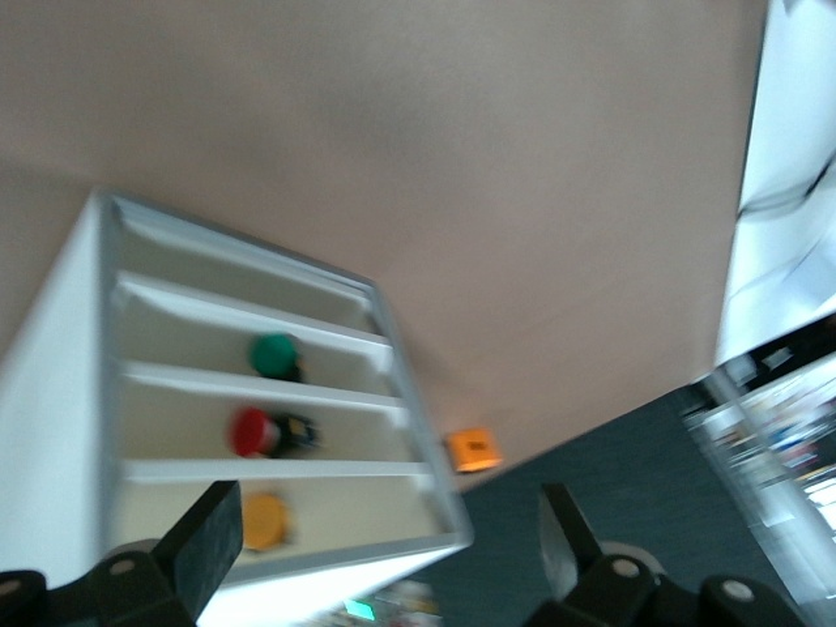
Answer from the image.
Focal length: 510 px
How far to go forward till I'm level with the orange-capped button located at column 264, row 520?

20.0 cm

Along the tool's pointing axis, how far past the tip is the green button located at column 274, row 354?

27.8 cm

Give the horizontal offset in the image from the fingertips to the green button located at column 274, row 354.

11.8 cm left

Robot self-check: advance 31 cm in gripper direction; still short of the red button located at column 255, row 431?

no

I need to line up with the red button located at column 255, row 431. How far sideways?

12.1 cm left

how far up or down should you move the gripper, in its own frame, to line up on the orange-capped button located at column 264, row 520?

10.5 cm down

